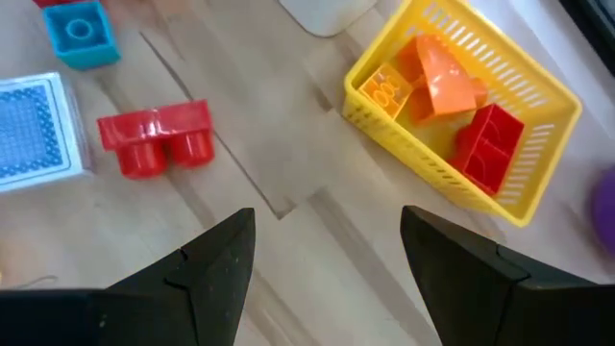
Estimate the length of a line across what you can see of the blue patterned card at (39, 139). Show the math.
Real size ≈ 6.5 cm
Endpoints: (29, 76), (46, 181)
Size in the image = √((46 − 29)² + (181 − 76)²) = 106 px
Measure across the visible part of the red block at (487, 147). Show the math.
Real size ≈ 4.3 cm
Endpoints: (456, 135), (512, 157)
Size in the image = √((512 − 456)² + (157 − 135)²) = 60 px
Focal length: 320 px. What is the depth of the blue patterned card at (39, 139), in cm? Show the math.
Depth = focal length × real size ÷ size in the image = 320 × 6.5 ÷ 106 = 19.6 cm
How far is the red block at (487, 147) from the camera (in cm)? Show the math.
Depth = focal length × real size ÷ size in the image = 320 × 4.3 ÷ 60 = 22.9 cm
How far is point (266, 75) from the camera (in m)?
0.239
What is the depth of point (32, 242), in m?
0.192
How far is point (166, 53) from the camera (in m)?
0.226
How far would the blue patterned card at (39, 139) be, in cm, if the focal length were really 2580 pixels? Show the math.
Depth = focal length × real size ÷ size in the image = 2580 × 6.5 ÷ 106 = 158.2 cm
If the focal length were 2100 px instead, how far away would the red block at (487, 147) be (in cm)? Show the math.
Depth = focal length × real size ÷ size in the image = 2100 × 4.3 ÷ 60 = 150.5 cm
